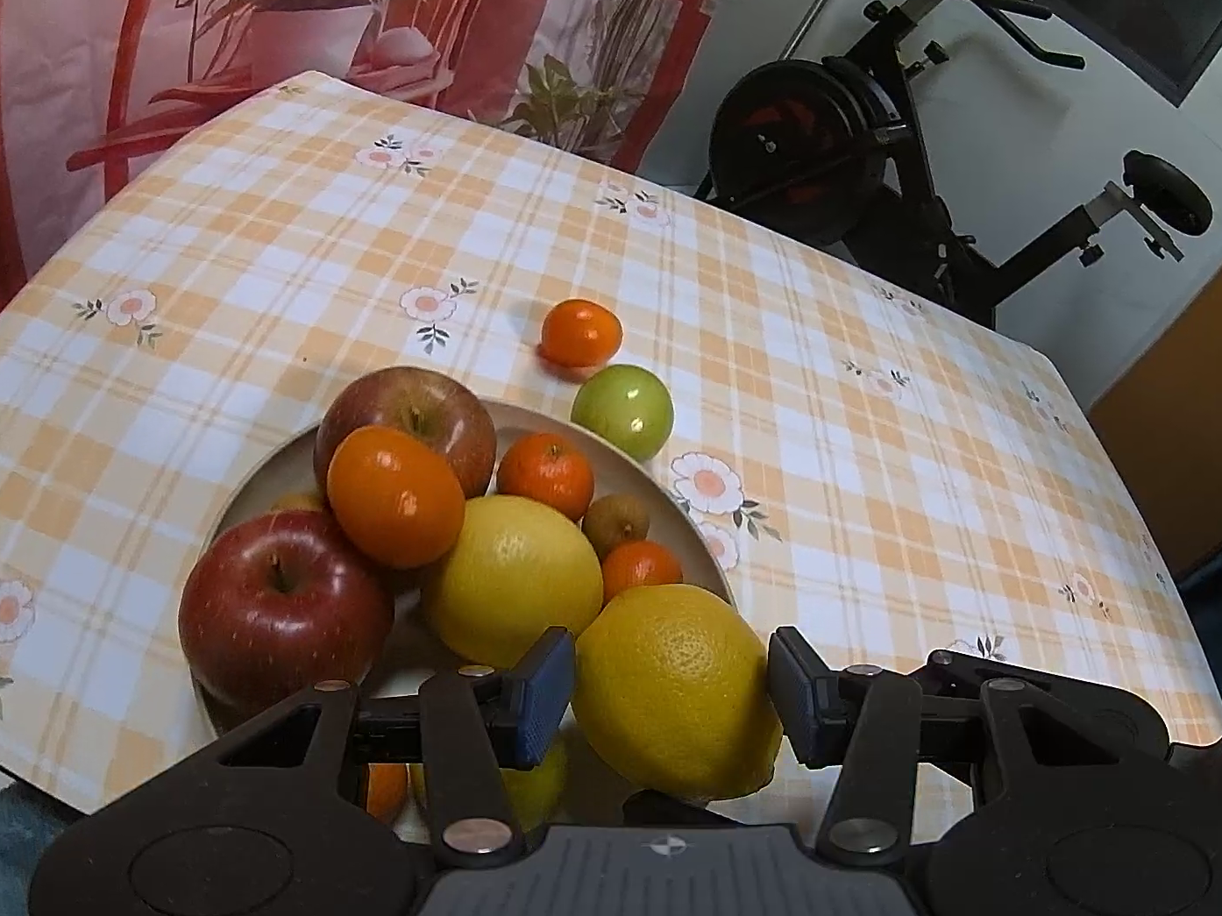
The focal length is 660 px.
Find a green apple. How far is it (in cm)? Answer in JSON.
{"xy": [623, 402], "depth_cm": 27.9}
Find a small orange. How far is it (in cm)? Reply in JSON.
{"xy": [541, 469], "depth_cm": 24.2}
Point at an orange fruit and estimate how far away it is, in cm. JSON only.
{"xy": [394, 493], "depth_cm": 16.2}
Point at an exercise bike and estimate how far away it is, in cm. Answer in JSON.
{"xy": [804, 141], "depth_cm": 130.0}
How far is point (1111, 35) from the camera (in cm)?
100.9
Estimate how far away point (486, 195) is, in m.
0.413
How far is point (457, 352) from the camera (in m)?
0.312
